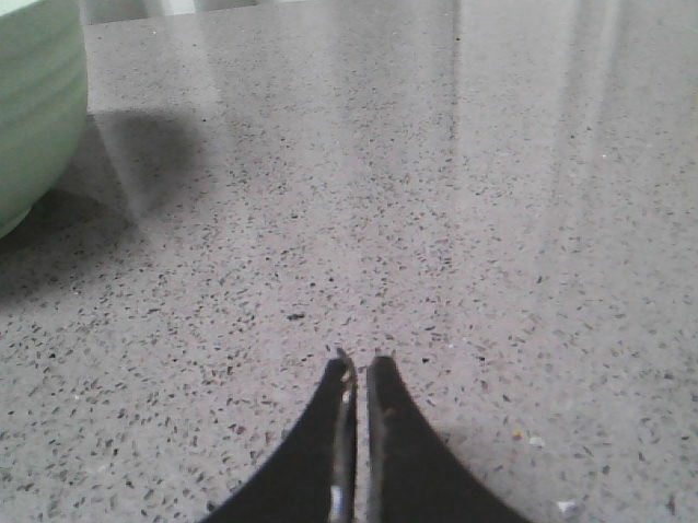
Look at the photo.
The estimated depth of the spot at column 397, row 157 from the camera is 284 millimeters.
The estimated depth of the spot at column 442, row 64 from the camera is 388 millimeters.
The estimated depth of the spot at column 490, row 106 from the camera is 322 millimeters.
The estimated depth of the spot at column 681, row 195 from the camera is 233 millimeters.
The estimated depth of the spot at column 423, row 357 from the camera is 176 millimeters.
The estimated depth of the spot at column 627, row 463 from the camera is 143 millimeters.
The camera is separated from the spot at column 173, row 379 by 178 millimeters.
